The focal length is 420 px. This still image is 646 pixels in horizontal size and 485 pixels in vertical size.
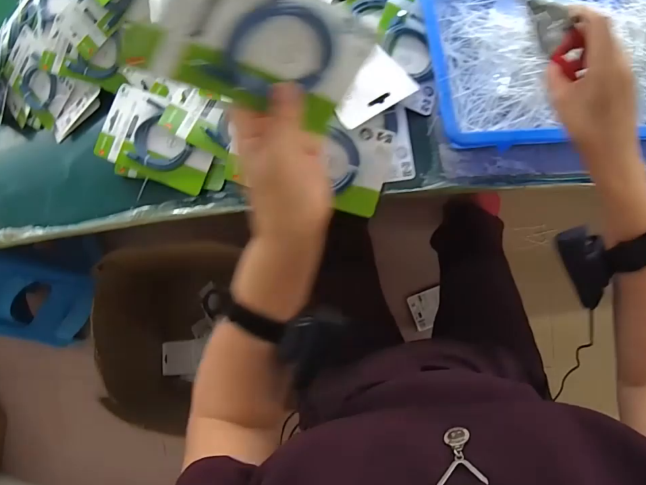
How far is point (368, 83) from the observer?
0.44 m

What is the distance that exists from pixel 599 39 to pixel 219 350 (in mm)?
391

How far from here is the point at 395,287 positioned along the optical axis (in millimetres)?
1115

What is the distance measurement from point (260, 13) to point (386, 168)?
0.810 ft

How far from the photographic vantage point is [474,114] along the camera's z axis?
44.2 cm

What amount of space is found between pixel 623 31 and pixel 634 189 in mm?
302

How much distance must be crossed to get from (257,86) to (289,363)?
0.700ft

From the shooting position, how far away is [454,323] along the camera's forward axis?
2.123 ft

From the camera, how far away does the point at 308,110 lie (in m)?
0.31

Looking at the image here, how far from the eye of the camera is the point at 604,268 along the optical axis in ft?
0.94

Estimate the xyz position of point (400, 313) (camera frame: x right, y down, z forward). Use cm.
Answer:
(21.2, 19.5, 111.4)

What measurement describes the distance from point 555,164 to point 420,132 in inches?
6.64

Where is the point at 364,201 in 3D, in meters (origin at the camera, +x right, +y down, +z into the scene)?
(0.046, -0.046, 0.463)

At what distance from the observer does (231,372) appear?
13.15 inches

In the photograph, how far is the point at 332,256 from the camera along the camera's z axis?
615 millimetres

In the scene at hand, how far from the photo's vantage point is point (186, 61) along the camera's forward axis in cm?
25.6

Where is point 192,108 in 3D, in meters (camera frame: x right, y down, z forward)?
(-0.160, -0.160, 0.466)
